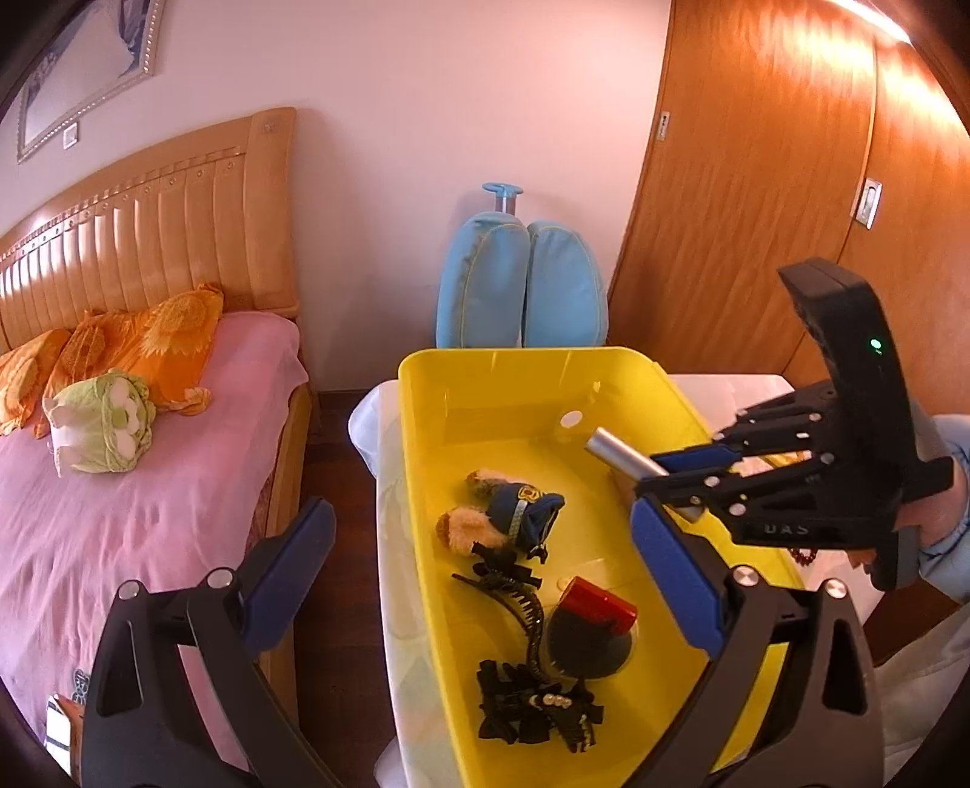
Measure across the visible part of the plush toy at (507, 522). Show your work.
Actual size: about 7.2 cm
Opposite edges: (460, 506), (547, 536)
Size in pixels = sqrt((547 - 460)^2 + (536 - 506)^2) = 92 px
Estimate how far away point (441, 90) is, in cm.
74.4
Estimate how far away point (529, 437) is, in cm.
39.0
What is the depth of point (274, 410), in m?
0.768
